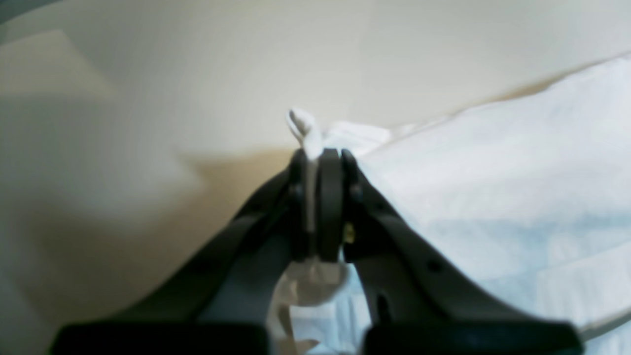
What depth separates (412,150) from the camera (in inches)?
5.86

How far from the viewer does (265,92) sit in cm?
19.3

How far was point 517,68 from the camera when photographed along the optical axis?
159 millimetres

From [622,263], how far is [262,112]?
0.229m

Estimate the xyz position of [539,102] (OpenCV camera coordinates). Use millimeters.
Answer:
(122, -43, 148)

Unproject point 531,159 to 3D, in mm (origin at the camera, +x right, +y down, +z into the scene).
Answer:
(114, -11, 143)

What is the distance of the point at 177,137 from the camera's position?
206mm

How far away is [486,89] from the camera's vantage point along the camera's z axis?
0.163m

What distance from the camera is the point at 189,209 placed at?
20.6 cm

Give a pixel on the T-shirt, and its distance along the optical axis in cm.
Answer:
[493, 187], 14.4 cm

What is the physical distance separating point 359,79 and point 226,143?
10.5 cm

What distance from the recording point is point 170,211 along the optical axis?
0.683 feet

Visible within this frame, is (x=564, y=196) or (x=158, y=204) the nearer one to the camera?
(x=564, y=196)

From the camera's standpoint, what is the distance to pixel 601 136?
0.141m

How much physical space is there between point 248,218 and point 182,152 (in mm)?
153

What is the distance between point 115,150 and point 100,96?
4.8 centimetres

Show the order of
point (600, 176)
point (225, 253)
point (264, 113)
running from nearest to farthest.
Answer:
point (225, 253) → point (600, 176) → point (264, 113)

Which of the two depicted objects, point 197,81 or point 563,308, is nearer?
point 563,308
